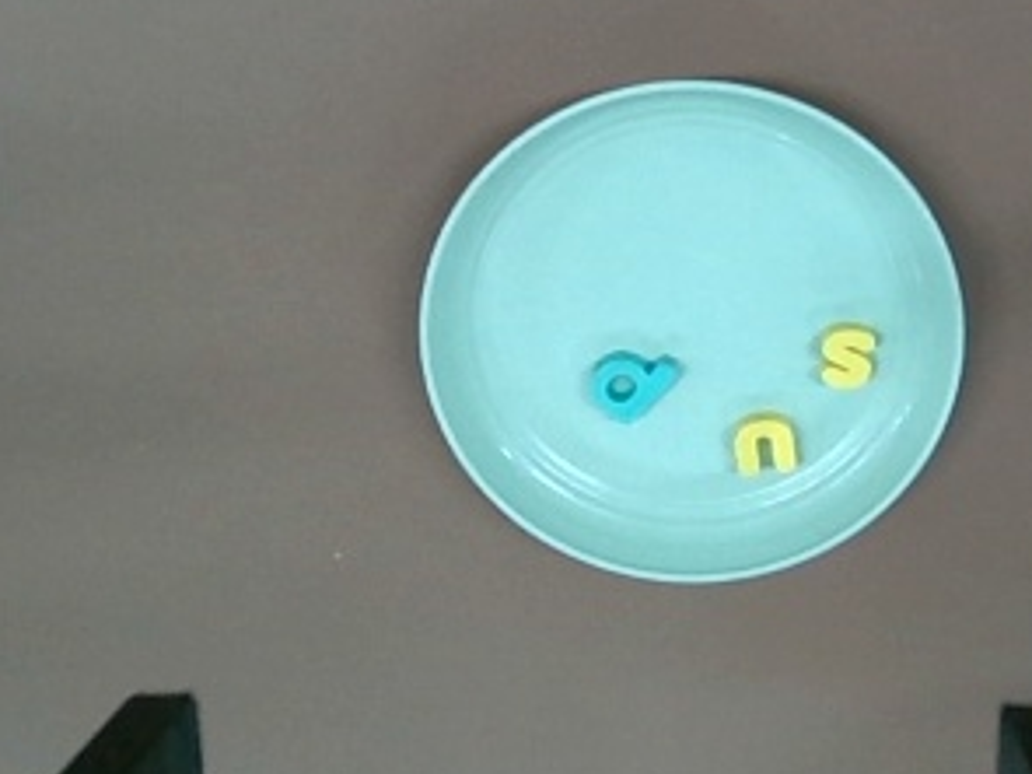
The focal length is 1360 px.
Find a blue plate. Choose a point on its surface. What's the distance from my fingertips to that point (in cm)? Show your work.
Where the fingertips would meet: at (611, 733), depth: about 16.4 cm
Blue plate: at (687, 302), depth: about 51.1 cm
Forward = object depth - fingertip depth = 51.1 - 16.4 = 34.7 cm
Right of the fingertips: about 0.6 cm
Down from the fingertips: about -3.6 cm
Straight-line distance = sqrt(forward^2 + right^2 + down^2) = sqrt(34.7^2 + 0.6^2 + (-3.6)^2) = 34.9 cm
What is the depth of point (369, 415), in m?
0.533
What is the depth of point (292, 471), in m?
0.541
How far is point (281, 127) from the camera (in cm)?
49.4
